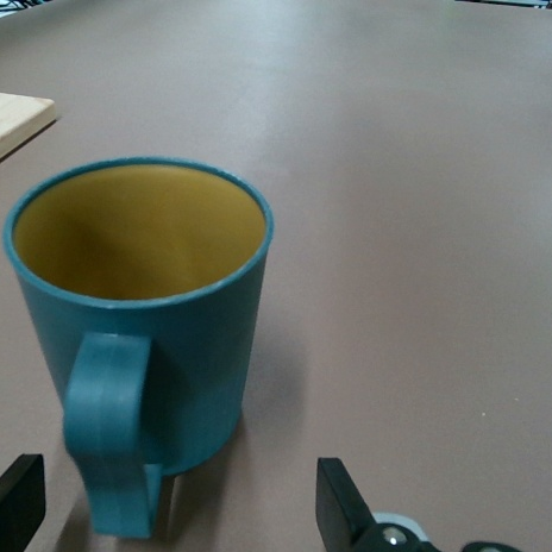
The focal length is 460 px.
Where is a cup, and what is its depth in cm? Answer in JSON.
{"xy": [139, 312], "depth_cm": 11.2}
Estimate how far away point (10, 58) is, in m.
0.571
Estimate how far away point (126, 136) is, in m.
0.409
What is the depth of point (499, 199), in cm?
35.1
